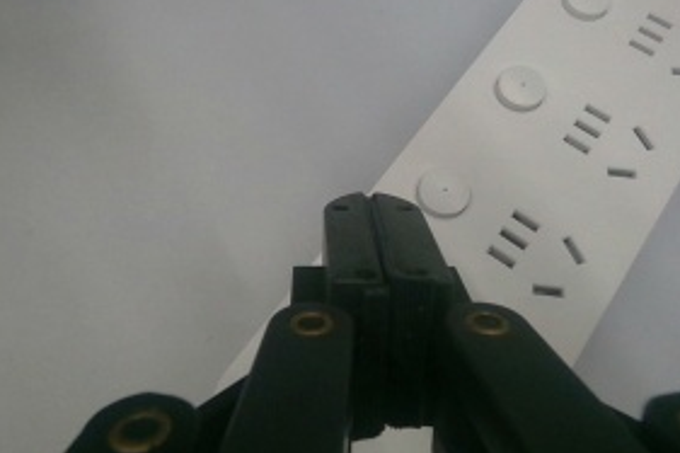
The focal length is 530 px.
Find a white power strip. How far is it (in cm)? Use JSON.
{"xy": [540, 163], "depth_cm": 15.2}
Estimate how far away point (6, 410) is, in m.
0.159
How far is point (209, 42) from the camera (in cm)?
21.0
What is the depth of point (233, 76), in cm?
20.4
